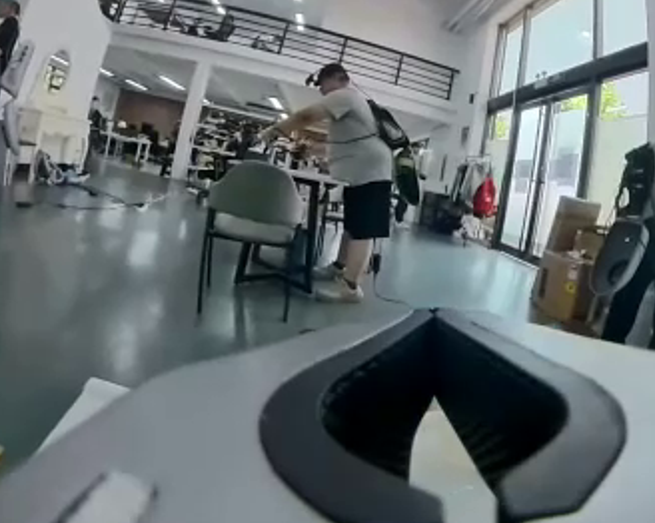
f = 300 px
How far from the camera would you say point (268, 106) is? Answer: roughly 726 centimeters
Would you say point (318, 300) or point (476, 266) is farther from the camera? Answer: point (476, 266)
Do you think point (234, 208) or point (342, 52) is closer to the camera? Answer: point (234, 208)
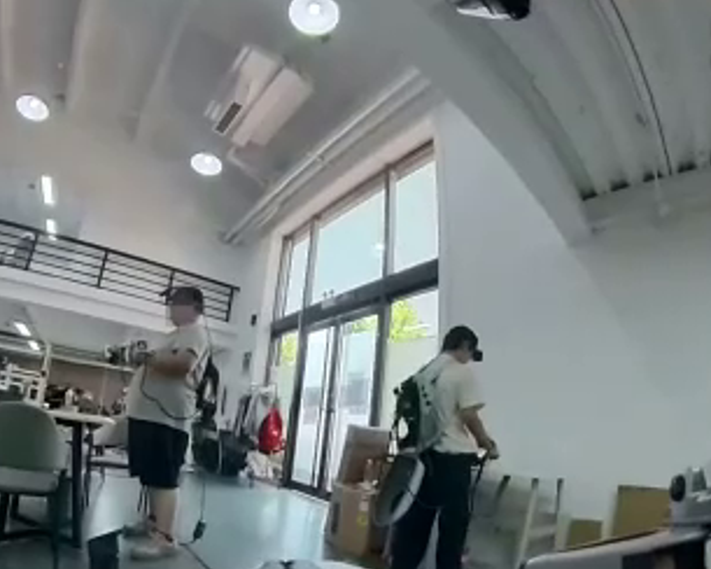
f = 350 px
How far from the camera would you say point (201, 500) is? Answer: roughly 284 centimeters
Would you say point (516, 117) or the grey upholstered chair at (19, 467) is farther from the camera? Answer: point (516, 117)
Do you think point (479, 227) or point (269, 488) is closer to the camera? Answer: point (479, 227)
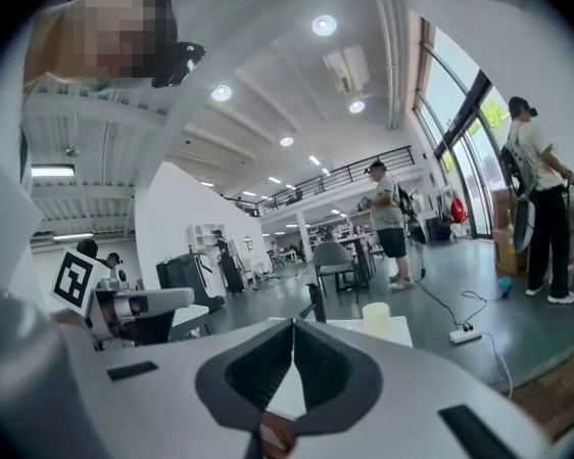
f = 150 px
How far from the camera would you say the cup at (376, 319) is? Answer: roughly 37 centimeters
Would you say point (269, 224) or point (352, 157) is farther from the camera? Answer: point (269, 224)
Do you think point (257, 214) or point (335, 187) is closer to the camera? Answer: point (335, 187)
